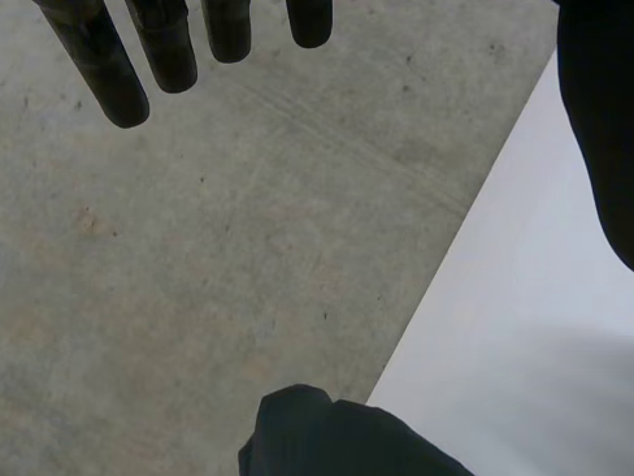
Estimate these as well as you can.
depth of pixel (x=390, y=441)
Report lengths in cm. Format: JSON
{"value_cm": 30.8}
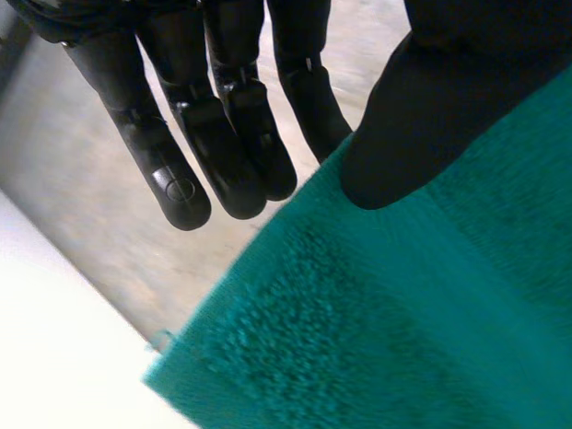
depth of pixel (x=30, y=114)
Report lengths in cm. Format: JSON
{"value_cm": 101.9}
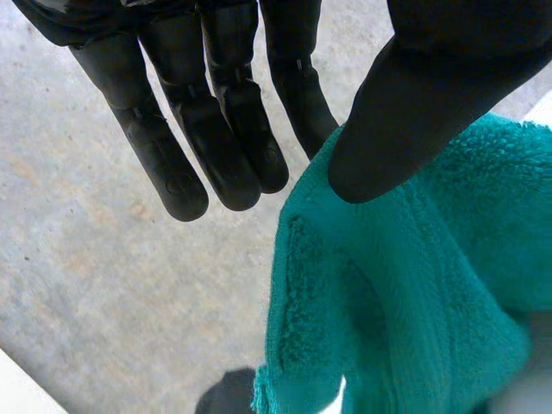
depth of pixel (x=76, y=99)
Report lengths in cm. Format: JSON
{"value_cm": 60.5}
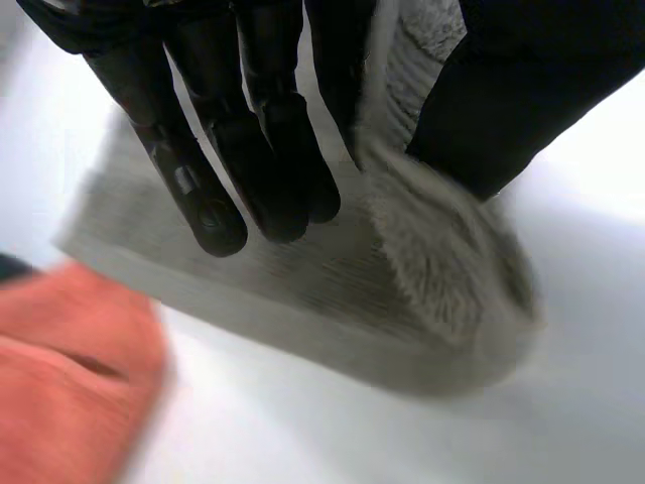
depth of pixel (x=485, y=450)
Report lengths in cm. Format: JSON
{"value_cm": 15.5}
